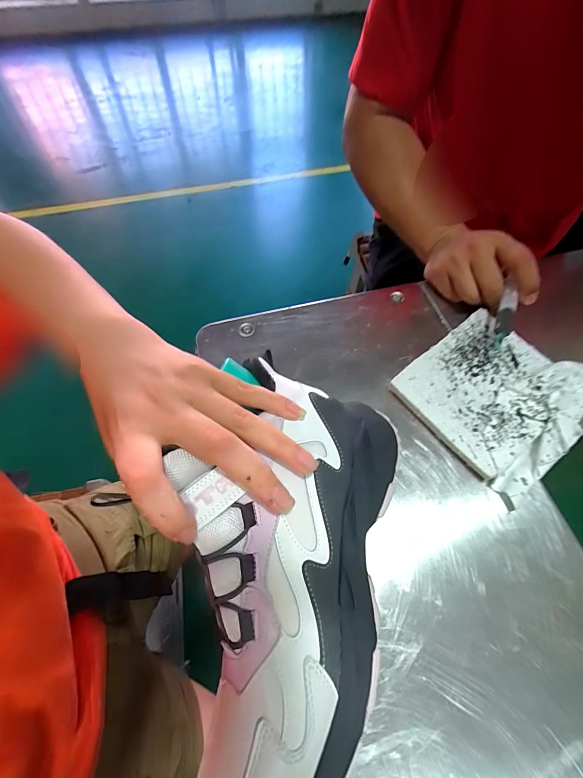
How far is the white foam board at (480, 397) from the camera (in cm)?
35.4
